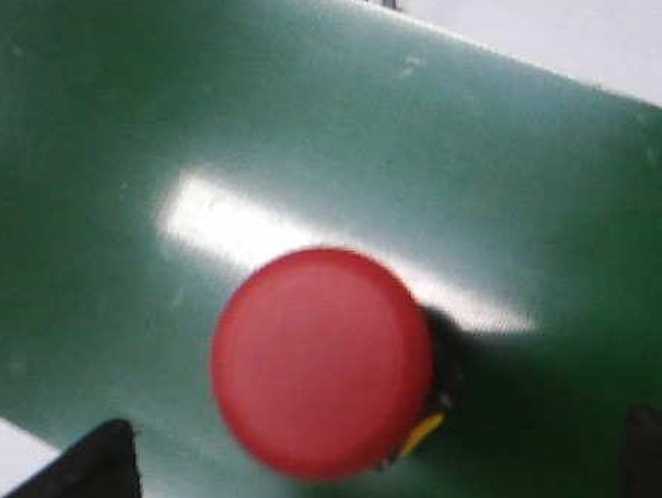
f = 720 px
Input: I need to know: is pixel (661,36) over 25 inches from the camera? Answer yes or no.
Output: No
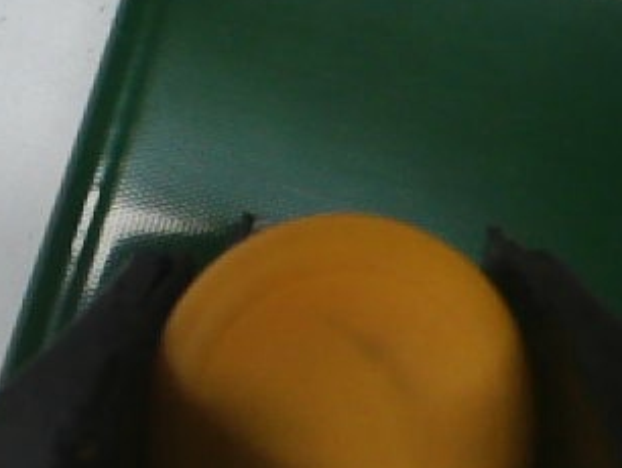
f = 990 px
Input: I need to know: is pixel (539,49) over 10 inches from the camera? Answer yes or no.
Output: No
